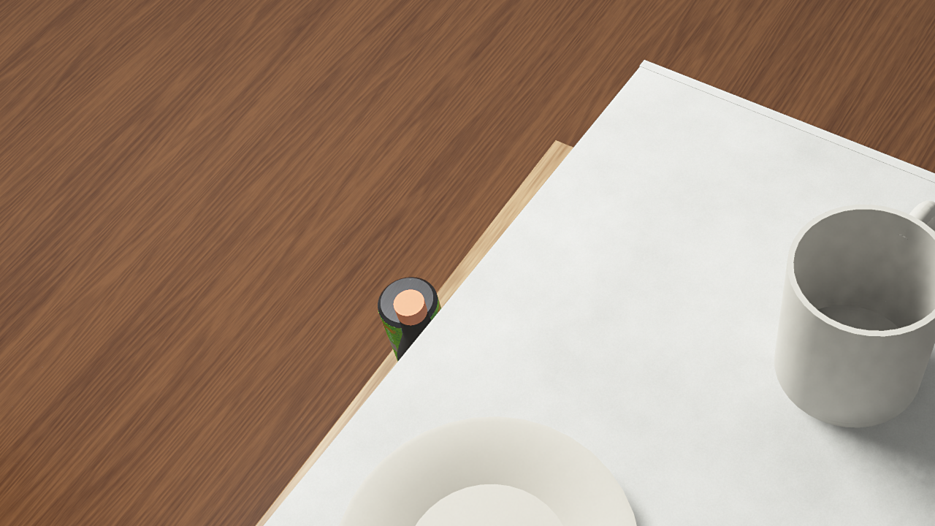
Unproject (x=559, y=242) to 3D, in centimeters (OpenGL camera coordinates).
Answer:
(5.7, 1.2, -71.3)

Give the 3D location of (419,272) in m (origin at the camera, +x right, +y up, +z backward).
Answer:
(-0.094, -0.018, -2.264)

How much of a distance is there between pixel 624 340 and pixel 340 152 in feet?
6.129

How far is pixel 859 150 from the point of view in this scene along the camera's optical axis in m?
0.719

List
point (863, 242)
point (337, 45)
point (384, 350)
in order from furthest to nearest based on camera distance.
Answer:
point (337, 45)
point (384, 350)
point (863, 242)

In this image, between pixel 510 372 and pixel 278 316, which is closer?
pixel 510 372

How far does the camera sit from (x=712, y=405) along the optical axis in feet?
2.082

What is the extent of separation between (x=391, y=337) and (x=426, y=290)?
0.065 metres

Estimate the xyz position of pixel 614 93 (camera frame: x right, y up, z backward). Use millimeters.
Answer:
(314, 362, -2458)

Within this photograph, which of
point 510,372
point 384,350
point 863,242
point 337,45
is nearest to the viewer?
point 863,242

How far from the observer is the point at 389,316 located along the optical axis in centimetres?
123.3

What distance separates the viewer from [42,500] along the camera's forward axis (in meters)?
2.094

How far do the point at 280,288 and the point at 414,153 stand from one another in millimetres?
413

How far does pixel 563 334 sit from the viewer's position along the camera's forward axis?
0.674 m

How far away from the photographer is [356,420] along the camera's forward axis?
66.2cm

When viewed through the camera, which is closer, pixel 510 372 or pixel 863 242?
pixel 863 242

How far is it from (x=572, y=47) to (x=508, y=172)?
0.374 m

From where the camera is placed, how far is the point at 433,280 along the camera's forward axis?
2.247 meters

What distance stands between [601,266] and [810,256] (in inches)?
5.38

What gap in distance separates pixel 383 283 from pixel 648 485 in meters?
1.669

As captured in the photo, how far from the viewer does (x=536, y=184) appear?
4.804 ft

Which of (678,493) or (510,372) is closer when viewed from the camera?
(678,493)

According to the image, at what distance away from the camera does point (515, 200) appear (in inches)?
57.26
